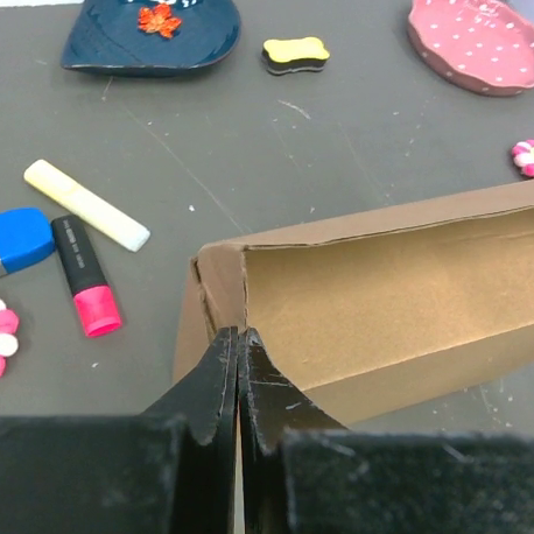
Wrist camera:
> Which one, the marker at (96,306) or the blue eraser at (13,239), is not the rightmost of the two?
the blue eraser
> If the blue eraser at (13,239) is to end up where the marker at (96,306) is now, must it go left or right in the camera view?
right
